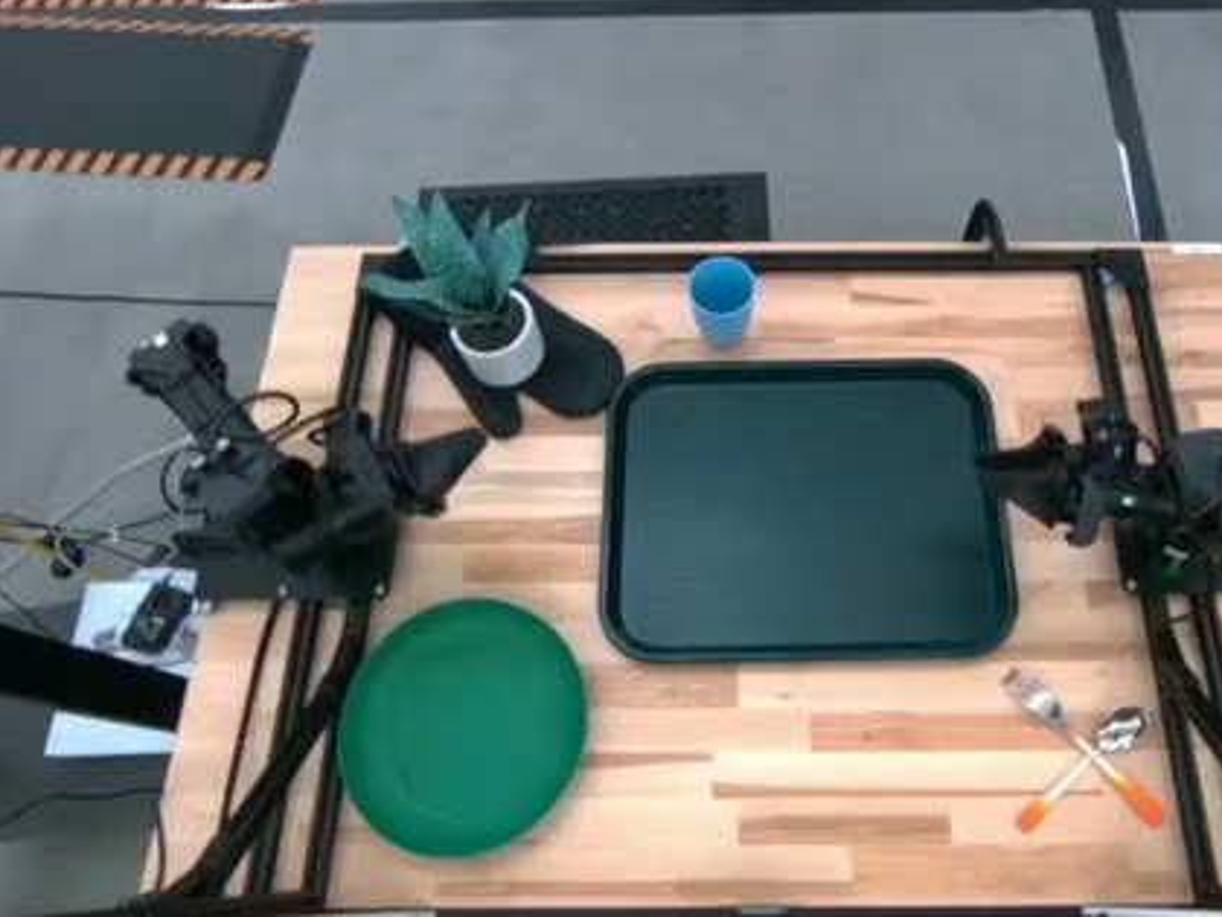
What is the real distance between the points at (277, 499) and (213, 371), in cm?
29.0
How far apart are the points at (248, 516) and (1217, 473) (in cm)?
80.2
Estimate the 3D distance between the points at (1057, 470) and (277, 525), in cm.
67.5
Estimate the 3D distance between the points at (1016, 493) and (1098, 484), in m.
0.081
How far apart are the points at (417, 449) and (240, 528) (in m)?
0.154
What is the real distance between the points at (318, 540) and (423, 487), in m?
0.104
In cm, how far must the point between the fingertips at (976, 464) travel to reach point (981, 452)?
2.7
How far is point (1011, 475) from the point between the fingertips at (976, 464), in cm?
4.5
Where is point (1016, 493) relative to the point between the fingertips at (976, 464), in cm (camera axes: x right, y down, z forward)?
2.7, 2.4, -3.8
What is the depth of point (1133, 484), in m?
0.842
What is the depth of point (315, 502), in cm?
82.1
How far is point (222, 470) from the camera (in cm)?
76.9
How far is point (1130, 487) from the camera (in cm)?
84.2
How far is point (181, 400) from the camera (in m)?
0.895
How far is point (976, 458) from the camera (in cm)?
90.4
